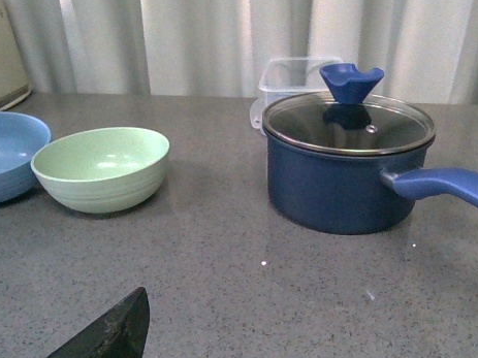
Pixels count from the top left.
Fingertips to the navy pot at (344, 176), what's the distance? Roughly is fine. approximately 26 cm
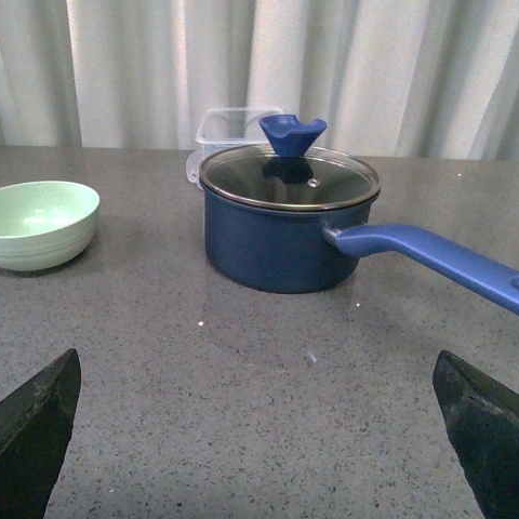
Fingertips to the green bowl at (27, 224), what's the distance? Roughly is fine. approximately 43 cm
